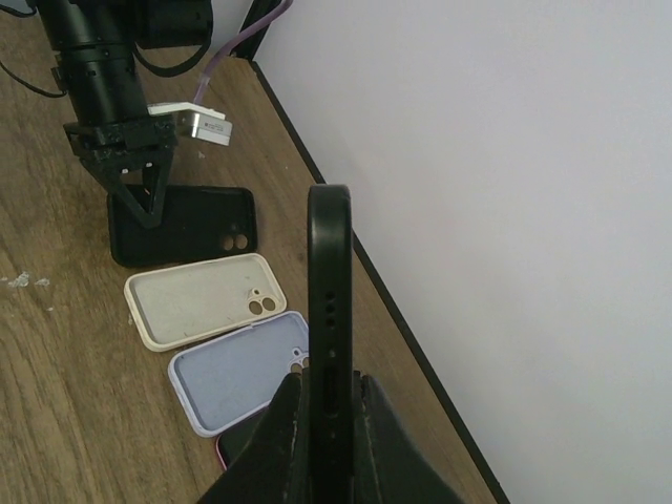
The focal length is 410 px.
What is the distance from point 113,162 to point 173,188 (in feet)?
0.28

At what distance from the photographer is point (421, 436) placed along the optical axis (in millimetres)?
463

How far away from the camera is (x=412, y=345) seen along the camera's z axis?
0.55 metres

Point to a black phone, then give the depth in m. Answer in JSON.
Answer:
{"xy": [328, 284], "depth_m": 0.076}

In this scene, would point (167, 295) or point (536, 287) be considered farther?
point (536, 287)

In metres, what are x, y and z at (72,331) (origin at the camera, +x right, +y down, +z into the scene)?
(-0.210, 0.064, 0.326)

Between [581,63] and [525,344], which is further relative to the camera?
[525,344]

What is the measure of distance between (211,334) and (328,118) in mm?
387

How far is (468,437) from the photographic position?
522mm

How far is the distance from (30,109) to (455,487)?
0.60 meters

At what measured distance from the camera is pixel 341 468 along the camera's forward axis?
0.235ft

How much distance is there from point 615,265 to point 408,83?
31.3cm

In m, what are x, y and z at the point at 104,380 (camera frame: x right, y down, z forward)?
(-0.181, 0.101, 0.320)

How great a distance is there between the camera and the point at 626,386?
397 mm

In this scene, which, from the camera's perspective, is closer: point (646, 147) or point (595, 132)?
point (646, 147)

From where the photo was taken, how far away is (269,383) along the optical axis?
0.39m

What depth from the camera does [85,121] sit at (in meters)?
0.33

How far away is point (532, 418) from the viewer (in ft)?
1.54
